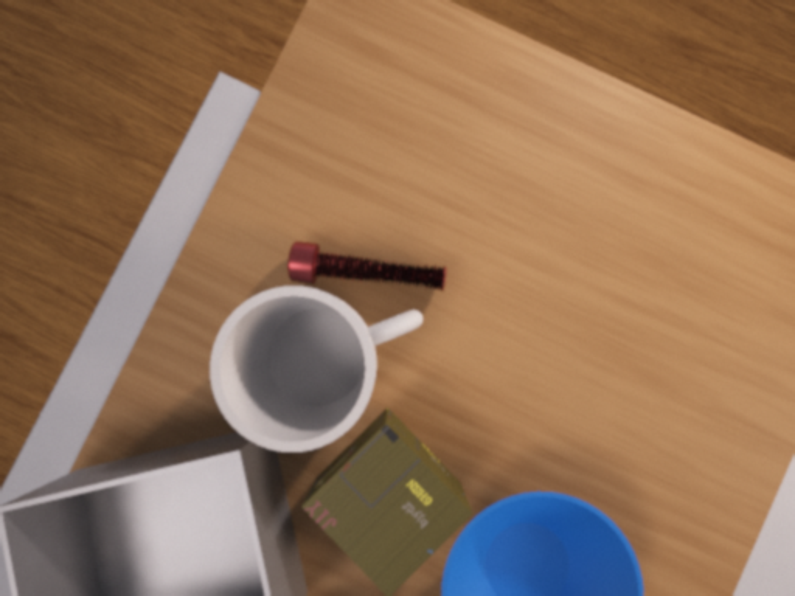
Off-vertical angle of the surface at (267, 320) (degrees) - 5°
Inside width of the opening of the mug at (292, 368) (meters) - 0.070 metres
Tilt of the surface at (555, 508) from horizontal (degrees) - 48°
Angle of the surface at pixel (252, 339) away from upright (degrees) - 4°
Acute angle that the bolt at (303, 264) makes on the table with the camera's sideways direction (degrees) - 7°
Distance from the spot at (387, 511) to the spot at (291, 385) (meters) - 0.096 metres
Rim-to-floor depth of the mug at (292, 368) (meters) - 0.068 metres
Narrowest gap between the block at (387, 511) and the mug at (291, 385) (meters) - 0.014 metres
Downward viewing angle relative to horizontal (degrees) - 87°
